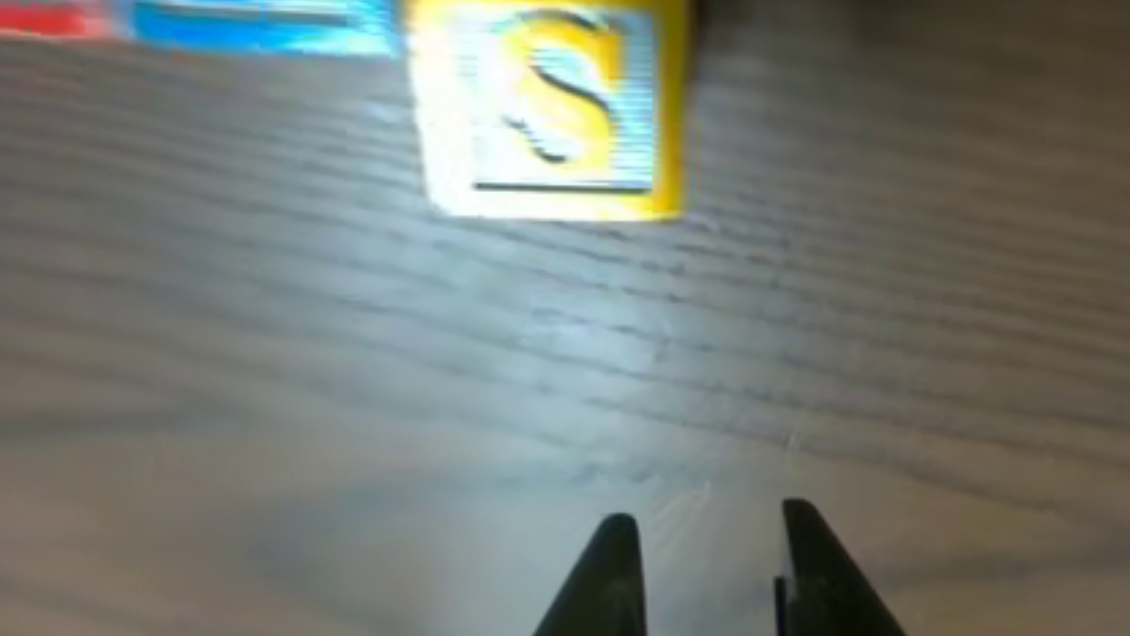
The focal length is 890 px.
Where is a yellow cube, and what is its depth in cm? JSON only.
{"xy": [547, 9], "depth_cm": 9.5}
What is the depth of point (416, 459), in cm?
17.0
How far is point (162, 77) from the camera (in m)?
0.130
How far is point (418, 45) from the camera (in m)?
0.097
